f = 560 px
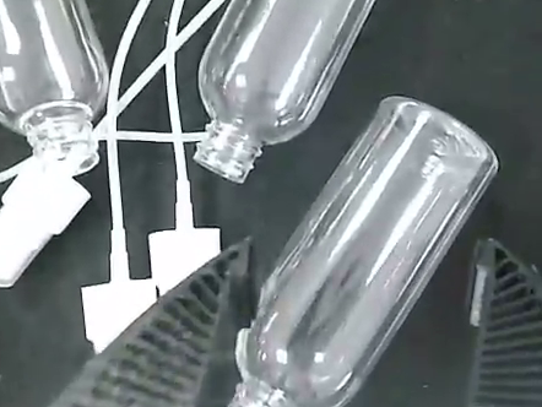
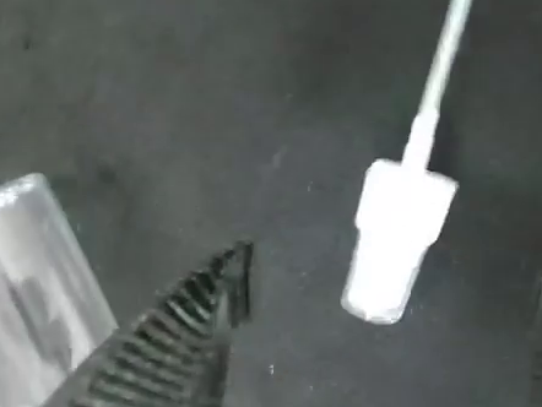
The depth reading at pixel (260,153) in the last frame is 16.2 cm.
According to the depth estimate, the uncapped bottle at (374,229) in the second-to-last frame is 15.6 cm from the camera.
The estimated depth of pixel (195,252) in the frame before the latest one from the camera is 17.9 cm.
